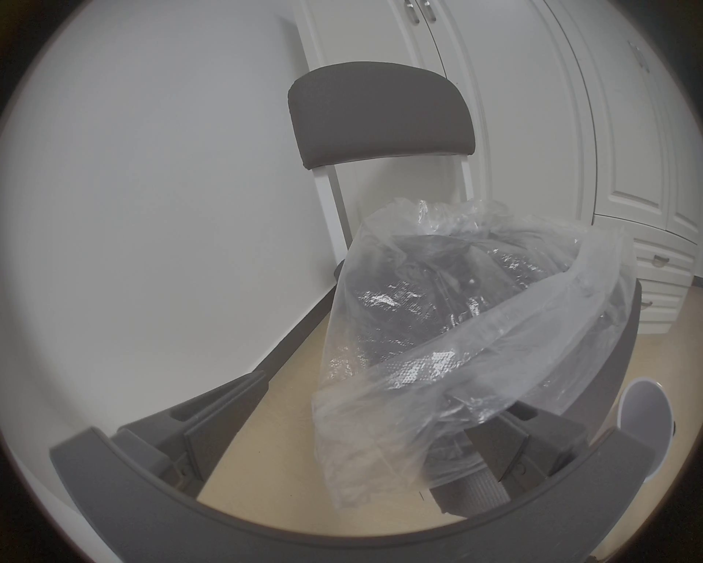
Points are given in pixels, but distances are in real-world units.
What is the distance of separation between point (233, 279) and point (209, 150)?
405 millimetres

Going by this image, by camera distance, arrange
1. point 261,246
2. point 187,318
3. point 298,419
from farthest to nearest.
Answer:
point 261,246 → point 298,419 → point 187,318

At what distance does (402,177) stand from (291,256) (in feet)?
1.62

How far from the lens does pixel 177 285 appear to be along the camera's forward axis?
1.278 feet

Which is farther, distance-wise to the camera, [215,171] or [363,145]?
[215,171]

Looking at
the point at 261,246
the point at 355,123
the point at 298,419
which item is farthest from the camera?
the point at 261,246

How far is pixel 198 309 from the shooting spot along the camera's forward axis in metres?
0.44

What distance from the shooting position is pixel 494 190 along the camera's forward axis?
40.3 centimetres

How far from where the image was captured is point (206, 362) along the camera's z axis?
45.5 cm

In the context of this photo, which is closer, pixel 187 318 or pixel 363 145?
pixel 363 145

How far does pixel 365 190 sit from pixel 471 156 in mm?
333

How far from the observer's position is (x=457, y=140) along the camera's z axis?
0.30m

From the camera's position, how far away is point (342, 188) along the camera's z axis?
62.1 centimetres

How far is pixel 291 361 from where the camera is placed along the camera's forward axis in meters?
0.72

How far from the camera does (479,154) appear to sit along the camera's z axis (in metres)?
0.38

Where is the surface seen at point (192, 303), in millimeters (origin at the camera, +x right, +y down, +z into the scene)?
(-439, 58, 426)

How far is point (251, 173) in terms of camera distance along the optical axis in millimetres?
543

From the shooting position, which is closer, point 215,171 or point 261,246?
point 215,171

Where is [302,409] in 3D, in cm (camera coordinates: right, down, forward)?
(-15.5, 40.2, 52.6)

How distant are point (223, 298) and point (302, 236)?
15.88 inches

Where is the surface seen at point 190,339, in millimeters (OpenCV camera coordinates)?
(-450, 159, 418)

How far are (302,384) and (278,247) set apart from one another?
504mm

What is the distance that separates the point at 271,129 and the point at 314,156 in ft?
1.78
